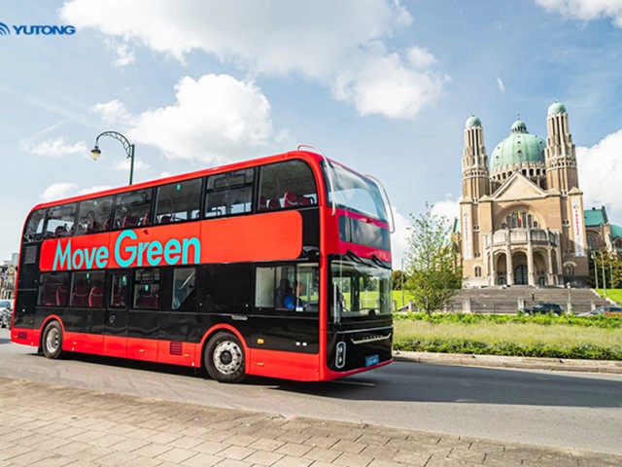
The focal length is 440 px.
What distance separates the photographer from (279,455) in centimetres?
439

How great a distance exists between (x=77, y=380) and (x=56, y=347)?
3.62 meters

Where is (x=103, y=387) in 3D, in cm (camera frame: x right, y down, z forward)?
(-395, 293, 847)

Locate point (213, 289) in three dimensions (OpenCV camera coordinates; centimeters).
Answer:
(-200, 114, 911)

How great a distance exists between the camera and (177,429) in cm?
520

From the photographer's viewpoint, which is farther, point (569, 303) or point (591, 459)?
point (569, 303)

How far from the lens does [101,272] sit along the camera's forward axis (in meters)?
11.2

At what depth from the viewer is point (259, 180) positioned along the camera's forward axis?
8789mm

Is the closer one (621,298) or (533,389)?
(533,389)

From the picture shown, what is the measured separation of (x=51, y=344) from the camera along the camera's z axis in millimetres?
12383

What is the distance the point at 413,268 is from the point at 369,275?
14778 millimetres

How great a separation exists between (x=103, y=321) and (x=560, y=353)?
1222 centimetres

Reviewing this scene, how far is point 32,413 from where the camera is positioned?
589 centimetres

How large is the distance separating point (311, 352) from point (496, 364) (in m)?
6.50

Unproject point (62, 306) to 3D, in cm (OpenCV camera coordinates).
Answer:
(-673, 199, 1205)

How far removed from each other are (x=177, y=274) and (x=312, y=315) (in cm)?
363

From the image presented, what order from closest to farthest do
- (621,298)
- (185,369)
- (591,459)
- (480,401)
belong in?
(591,459) < (480,401) < (185,369) < (621,298)

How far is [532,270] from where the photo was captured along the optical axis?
231 feet

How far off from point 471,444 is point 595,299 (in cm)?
5561

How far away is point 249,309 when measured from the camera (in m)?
8.55

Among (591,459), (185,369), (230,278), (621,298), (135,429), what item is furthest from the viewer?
(621,298)

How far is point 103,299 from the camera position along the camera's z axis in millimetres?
11102

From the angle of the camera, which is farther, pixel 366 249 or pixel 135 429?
pixel 366 249
